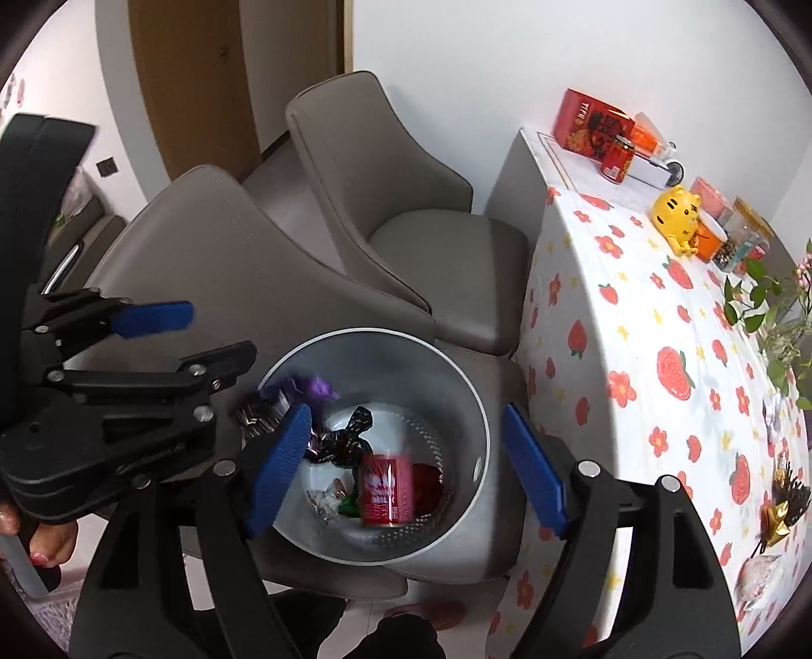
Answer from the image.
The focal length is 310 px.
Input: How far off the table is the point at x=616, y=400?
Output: 0.0 inches
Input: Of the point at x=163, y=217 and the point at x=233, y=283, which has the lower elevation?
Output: the point at x=233, y=283
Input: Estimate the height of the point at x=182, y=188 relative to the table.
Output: 5.5 inches
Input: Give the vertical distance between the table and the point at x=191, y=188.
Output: 5.2 inches
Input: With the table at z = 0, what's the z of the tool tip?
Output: 5.4 inches
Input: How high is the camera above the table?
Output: 10.4 inches
